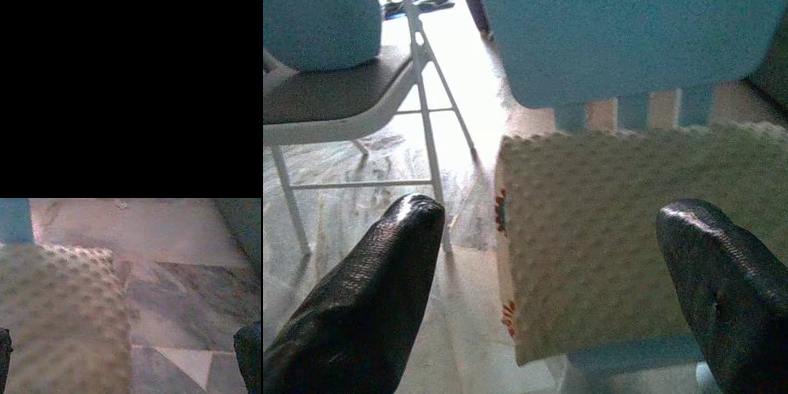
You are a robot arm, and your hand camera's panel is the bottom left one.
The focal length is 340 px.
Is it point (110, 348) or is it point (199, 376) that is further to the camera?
point (199, 376)

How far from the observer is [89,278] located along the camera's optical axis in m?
0.392

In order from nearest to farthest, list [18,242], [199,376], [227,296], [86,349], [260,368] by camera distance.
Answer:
[260,368] → [86,349] → [18,242] → [199,376] → [227,296]

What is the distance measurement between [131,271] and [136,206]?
30.4cm

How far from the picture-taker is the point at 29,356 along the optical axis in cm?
32.1

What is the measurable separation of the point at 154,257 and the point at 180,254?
0.077 meters

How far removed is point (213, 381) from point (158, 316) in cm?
20.9

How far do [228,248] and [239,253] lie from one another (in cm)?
3.4

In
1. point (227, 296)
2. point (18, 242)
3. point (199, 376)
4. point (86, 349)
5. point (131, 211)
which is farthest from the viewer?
point (131, 211)

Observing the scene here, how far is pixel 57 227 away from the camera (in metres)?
1.075

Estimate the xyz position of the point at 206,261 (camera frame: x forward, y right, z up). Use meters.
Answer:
(1.024, 0.218, 0.097)

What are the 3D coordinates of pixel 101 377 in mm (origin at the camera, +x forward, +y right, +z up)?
(319, -28, -77)

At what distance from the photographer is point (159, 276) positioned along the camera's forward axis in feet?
3.191

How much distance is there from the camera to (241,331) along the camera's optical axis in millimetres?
101

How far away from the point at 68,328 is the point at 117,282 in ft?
0.308

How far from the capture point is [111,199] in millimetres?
1194

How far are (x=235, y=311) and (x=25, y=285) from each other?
0.672m

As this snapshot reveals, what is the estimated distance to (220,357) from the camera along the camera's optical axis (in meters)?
0.822

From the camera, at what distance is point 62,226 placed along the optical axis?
3.545 feet

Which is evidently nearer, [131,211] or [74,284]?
[74,284]

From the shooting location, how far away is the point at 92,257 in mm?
426

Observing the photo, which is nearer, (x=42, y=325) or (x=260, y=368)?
(x=260, y=368)

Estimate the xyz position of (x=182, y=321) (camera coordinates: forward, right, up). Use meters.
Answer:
(0.880, 0.129, -0.067)
